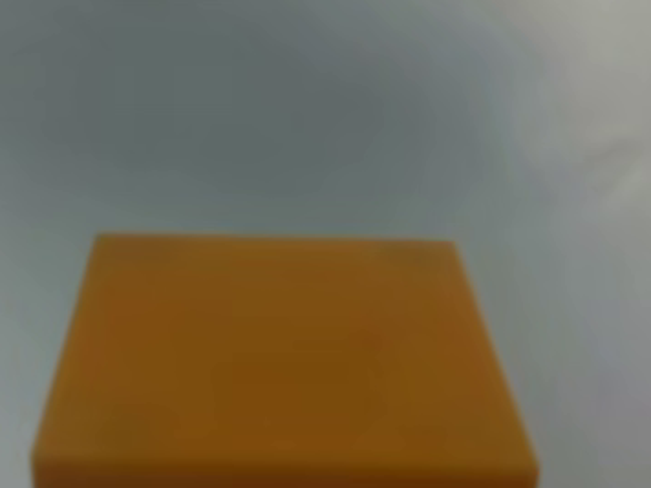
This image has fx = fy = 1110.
How much distance separates the camera from the point at x=66, y=66? Tell me briefly.
Answer: About 23.6 centimeters.
Tell me the distance from the viewpoint to the point at x=185, y=50. Tell me briefly.
Answer: Roughly 23.1 centimeters from the viewpoint.
What's the distance from my viewpoint to the point at x=224, y=70? Answer in a sentence.
Answer: It's 23.1 centimeters away.
Estimate, in the real 3D scene, the distance from the point at x=430, y=125 to the point at x=185, y=50. Tell me briefly.
Answer: 5.3 centimeters or so.
Say whether the point at x=604, y=289 is located less than 55 centimeters from the camera that shot this. (yes/no)
Answer: Yes
is the camera less than 15 centimeters away from the point at x=337, y=209
(yes/no)
Answer: No
